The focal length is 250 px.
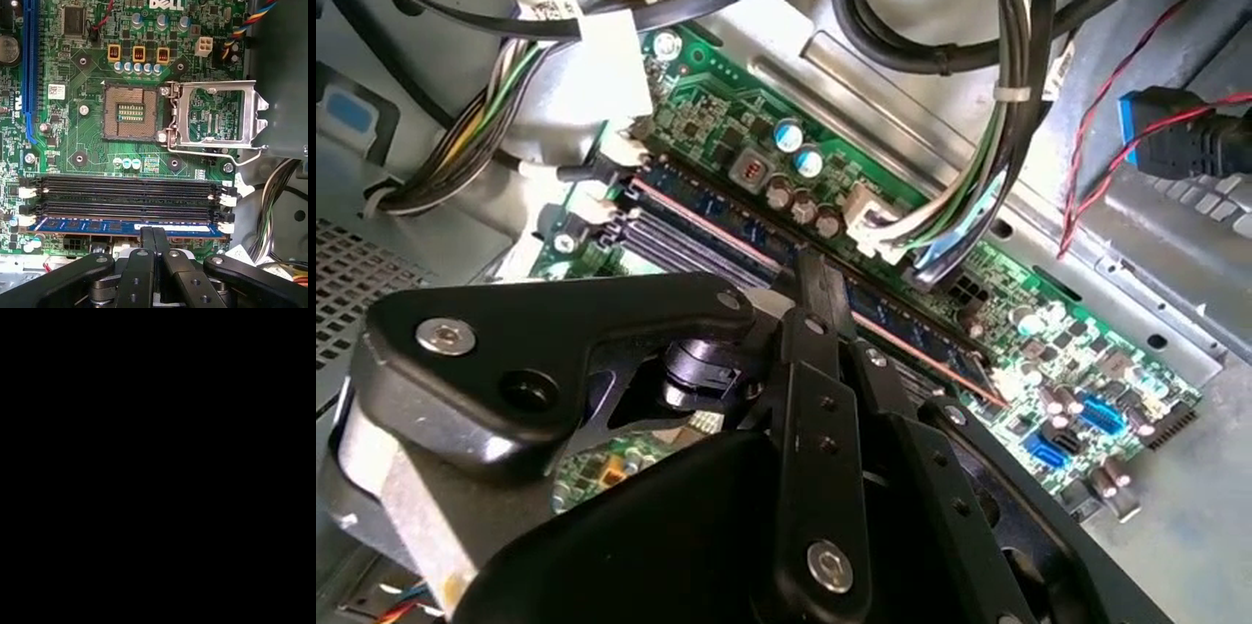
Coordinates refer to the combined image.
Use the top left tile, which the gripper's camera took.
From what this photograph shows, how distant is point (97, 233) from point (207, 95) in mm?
132

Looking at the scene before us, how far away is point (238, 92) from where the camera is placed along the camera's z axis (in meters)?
0.20

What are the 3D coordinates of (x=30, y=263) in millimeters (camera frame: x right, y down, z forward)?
(-107, 95, 210)

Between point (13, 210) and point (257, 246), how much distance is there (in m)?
0.20

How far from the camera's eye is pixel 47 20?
0.19m

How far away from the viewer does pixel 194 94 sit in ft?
0.66

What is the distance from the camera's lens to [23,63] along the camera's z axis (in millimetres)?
179

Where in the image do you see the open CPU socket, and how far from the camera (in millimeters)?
(130, 112), 197 millimeters

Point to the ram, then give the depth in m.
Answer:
[121,226], 0.183 m

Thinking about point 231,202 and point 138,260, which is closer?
point 138,260

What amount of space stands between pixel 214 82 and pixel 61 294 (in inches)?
6.39

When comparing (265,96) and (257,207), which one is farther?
(257,207)

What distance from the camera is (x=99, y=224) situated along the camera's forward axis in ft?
0.59

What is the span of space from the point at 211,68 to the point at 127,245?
0.15 m

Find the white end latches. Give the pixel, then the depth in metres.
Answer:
[224, 226], 0.194 metres

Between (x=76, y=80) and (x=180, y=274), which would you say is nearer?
(x=180, y=274)

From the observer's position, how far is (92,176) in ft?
0.64

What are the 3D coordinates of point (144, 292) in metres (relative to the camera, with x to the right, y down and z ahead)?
(-0.003, 0.044, 0.079)

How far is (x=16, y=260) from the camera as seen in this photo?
20.9cm

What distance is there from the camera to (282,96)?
166 mm
